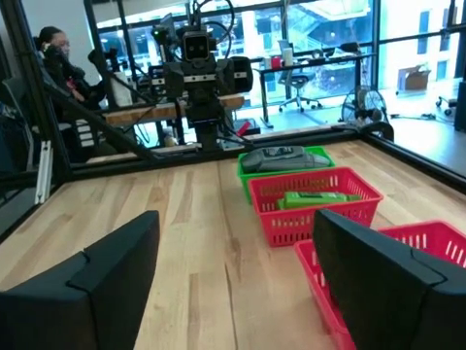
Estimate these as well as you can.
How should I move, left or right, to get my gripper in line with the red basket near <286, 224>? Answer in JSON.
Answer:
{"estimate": "right"}
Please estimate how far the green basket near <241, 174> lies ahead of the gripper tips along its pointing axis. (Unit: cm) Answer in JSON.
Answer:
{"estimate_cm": 39.6}
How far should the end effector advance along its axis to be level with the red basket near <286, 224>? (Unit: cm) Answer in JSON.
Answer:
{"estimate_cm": 24.6}
